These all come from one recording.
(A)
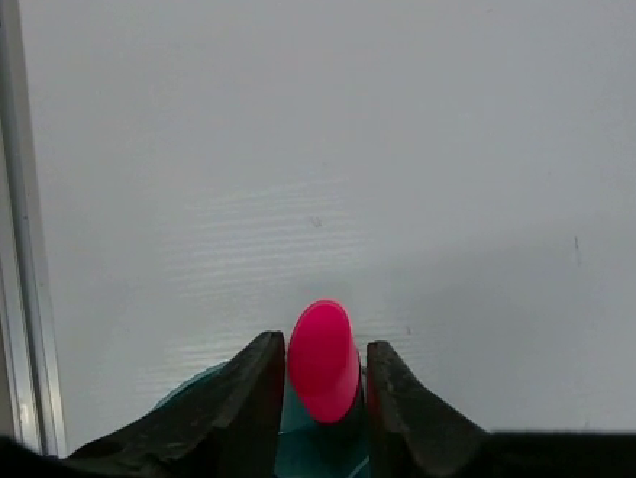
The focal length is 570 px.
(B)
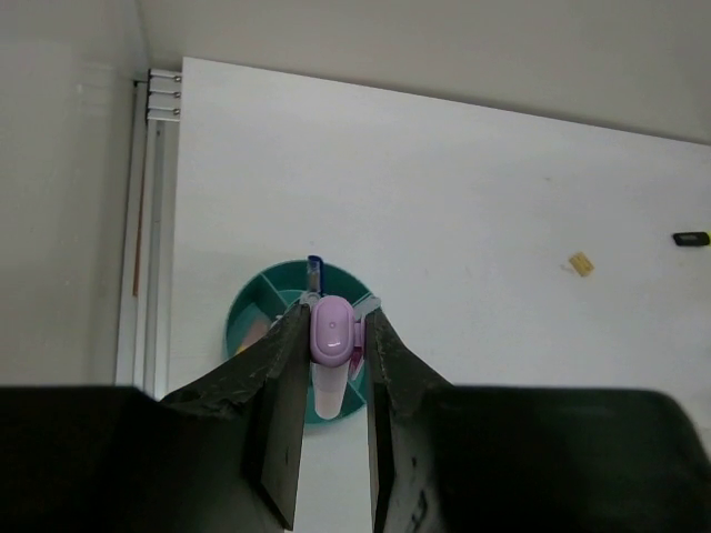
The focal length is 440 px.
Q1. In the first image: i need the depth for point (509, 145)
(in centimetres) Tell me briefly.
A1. Roughly 33.9 centimetres.

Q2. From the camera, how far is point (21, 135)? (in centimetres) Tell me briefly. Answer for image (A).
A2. Point (21, 135) sits about 35.8 centimetres away.

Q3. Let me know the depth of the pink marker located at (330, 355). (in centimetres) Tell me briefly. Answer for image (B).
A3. The pink marker located at (330, 355) sits about 13.6 centimetres away.

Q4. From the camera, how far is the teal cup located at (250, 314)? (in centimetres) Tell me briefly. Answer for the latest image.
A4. Around 41.8 centimetres.

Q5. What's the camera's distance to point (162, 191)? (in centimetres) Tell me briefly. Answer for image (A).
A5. It's 33.6 centimetres away.

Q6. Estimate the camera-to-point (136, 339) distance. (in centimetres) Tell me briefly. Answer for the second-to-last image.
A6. Maybe 32.1 centimetres.

